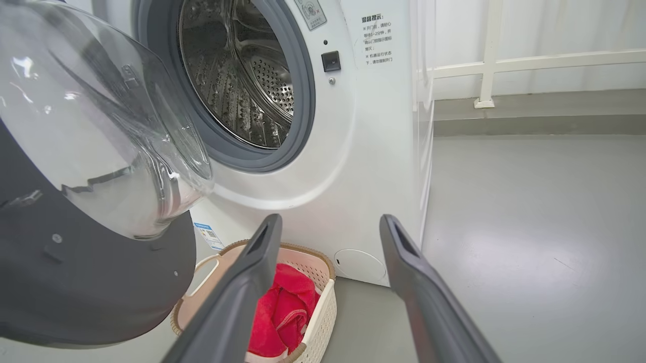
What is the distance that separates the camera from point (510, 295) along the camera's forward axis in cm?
51.6

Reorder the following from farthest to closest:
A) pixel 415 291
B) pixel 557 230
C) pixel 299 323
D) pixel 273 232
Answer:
pixel 557 230 → pixel 299 323 → pixel 273 232 → pixel 415 291

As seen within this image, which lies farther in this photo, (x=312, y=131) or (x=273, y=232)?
(x=312, y=131)

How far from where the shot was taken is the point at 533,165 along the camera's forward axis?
0.844 m

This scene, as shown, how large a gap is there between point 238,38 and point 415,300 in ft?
2.874

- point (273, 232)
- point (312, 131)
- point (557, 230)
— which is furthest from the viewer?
point (557, 230)

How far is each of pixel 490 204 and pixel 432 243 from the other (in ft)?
0.791

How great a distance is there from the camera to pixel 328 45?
1.038 ft

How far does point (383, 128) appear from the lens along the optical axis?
333 mm

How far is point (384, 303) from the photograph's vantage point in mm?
565

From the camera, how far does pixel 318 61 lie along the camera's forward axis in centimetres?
33.3

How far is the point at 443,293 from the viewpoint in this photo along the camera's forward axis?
0.216 feet

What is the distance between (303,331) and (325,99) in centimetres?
44.8

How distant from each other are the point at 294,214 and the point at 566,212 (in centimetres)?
74.0

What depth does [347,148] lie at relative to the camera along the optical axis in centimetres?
37.5

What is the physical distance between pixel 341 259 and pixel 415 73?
1.305 feet

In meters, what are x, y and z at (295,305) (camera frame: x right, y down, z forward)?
(-0.054, 0.213, 0.501)

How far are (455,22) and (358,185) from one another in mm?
1080

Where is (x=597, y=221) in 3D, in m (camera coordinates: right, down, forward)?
(0.711, 0.055, 0.607)

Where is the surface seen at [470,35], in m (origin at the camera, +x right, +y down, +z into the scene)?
(0.627, -0.701, 1.027)

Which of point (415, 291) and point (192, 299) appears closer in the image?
point (415, 291)

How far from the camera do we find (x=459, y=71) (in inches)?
42.72

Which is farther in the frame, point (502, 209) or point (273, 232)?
point (502, 209)
